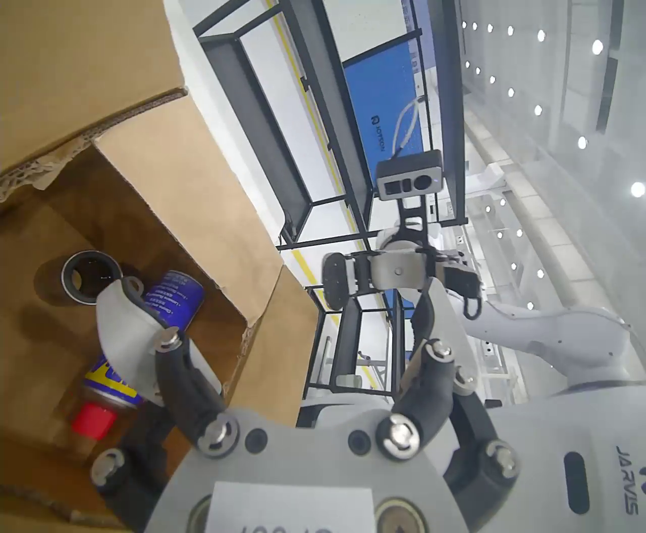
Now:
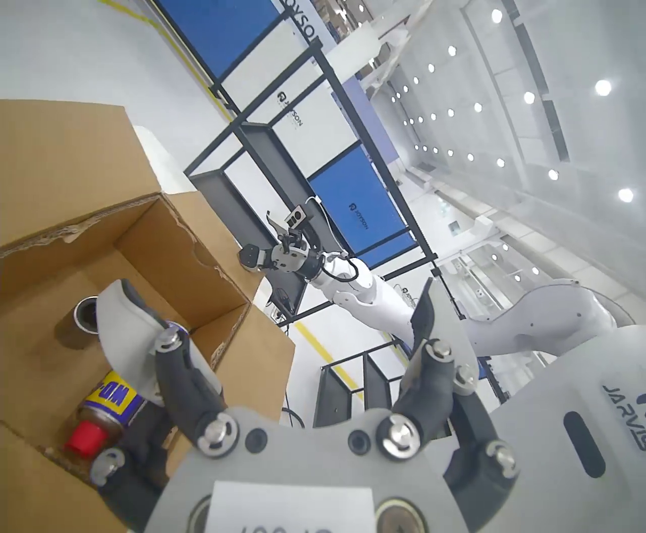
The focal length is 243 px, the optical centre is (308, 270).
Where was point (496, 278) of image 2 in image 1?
[481, 230]
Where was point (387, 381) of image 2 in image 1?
[361, 311]
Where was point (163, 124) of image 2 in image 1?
out of view
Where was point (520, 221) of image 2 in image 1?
[529, 180]
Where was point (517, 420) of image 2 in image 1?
[518, 430]
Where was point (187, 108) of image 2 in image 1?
out of view
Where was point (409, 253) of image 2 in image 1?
hidden
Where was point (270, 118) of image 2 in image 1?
out of view
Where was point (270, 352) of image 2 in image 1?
[298, 323]
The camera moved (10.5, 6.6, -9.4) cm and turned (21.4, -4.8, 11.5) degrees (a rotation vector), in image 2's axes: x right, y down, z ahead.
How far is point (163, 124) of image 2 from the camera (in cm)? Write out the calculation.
Match in image 1: out of view, so can't triangulate
Depth by eye ≈ 173.1 cm
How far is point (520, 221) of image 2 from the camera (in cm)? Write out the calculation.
Match in image 1: (529, 180)
Lens distortion: too large to triangulate
Depth by eye ≈ 448.3 cm
